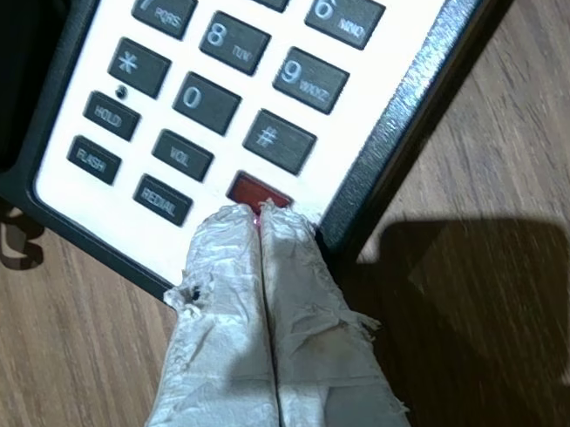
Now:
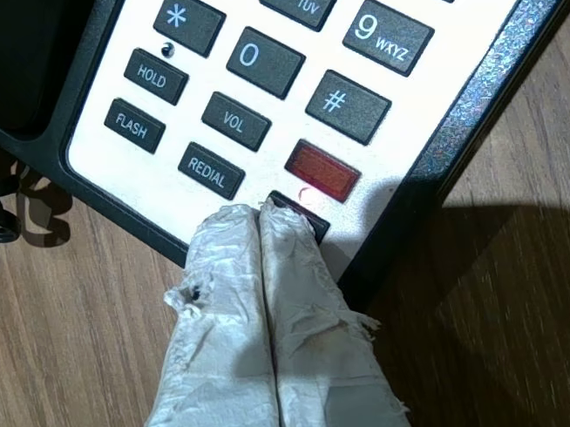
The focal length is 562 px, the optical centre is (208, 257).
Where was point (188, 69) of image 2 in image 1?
[140, 109]
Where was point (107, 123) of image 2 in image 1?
[70, 158]
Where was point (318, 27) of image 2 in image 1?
[251, 72]
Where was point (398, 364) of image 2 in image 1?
hidden
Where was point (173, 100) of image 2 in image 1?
[128, 137]
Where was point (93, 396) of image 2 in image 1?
[68, 409]
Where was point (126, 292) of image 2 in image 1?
[96, 310]
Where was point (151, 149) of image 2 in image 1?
[109, 181]
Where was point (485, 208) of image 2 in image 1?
[416, 225]
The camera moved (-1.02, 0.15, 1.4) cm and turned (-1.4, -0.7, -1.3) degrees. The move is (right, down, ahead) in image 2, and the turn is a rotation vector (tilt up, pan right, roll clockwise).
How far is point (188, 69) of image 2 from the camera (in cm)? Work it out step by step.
Match in image 1: (140, 109)
Lens distortion: small
Corrected for the turn = (140, 109) rotated by (1.4, 0.7, 1.3) degrees = (150, 93)
Disparity in x = 150 - 188 = -38 px
Pixels from centre = 150 - 208 = -58 px
Depth = (focal length · move right - pixels from centre · move ahead) / disparity = (562 · (-1.02) - (-58) · 1.4) / (-38) = (-573.24 - (-81.2)) / (-38) = -492.04 / (-38) = 12.9 cm
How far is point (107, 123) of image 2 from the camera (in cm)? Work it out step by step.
Match in image 1: (70, 158)
Lens distortion: small
Corrected for the turn = (70, 158) rotated by (1.4, 0.7, 1.3) degrees = (79, 141)
Disparity in x = 79 - 107 = -28 px
Pixels from centre = 79 - 208 = -129 px
Depth = (focal length · move right - pixels from centre · move ahead) / disparity = (562 · (-1.02) - (-129) · 1.4) / (-28) = (-573.24 - (-180.6)) / (-28) = -392.64 / (-28) = 14.0 cm
